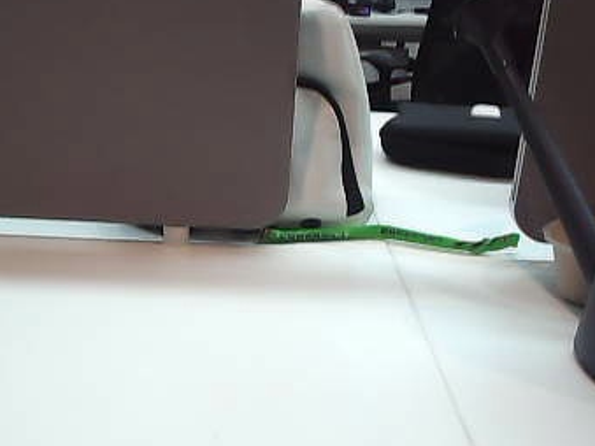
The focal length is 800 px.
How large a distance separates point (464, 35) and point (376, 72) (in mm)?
2808

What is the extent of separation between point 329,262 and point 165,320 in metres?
0.187

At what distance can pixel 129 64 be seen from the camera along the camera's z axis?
0.673 metres

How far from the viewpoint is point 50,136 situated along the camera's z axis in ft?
2.262

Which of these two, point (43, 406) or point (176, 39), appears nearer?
point (43, 406)

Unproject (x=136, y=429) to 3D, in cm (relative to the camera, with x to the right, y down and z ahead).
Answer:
(-9.1, 11.7, 44.1)

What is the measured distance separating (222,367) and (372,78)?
3010 millimetres

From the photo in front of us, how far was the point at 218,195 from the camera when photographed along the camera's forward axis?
2.355ft

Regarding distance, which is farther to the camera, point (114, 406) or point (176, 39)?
point (176, 39)

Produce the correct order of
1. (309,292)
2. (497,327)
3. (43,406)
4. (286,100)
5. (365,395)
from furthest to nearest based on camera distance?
1. (286,100)
2. (309,292)
3. (497,327)
4. (365,395)
5. (43,406)

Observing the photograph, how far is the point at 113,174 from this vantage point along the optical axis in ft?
2.313

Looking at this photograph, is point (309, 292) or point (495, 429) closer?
point (495, 429)

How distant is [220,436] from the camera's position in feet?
1.452

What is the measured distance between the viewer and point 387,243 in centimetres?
77.5

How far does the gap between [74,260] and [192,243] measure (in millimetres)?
114

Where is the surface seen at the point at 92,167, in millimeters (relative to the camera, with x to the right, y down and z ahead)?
(-183, -50, 701)

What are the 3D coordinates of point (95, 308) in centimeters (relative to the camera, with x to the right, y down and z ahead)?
(-15.2, 6.4, 59.0)

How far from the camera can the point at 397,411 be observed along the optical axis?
0.484m

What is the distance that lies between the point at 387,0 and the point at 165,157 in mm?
3215

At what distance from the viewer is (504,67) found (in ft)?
2.192

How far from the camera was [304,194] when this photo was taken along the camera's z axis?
76.7 centimetres

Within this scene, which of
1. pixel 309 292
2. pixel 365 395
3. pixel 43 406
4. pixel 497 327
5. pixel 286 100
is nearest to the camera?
pixel 43 406

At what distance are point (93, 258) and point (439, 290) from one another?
0.295 meters
